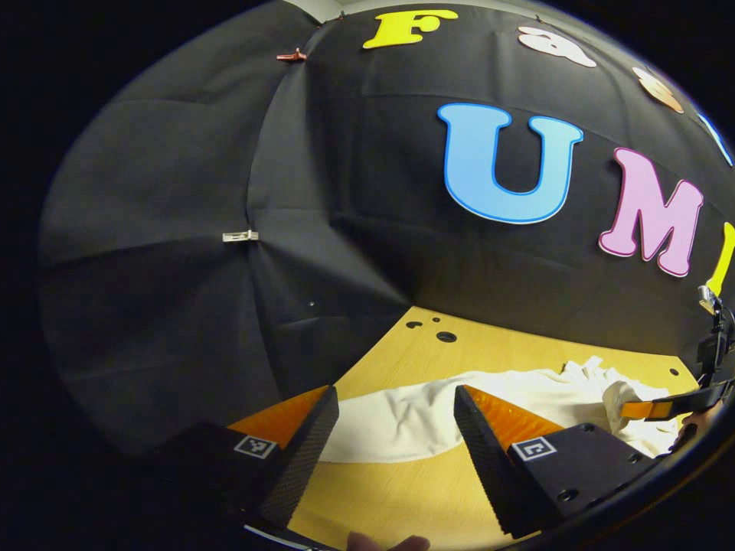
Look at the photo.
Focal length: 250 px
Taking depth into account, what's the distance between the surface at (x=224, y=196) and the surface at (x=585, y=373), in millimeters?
Estimated: 1020 millimeters.
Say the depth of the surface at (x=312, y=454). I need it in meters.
Depth: 0.08 meters.
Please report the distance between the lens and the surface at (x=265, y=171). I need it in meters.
0.58 meters from the camera.
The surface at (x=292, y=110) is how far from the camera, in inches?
Roughly 22 inches from the viewpoint.
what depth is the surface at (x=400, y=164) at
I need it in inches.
The camera is 21 inches from the surface at (x=400, y=164).
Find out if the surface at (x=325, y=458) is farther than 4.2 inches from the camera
yes
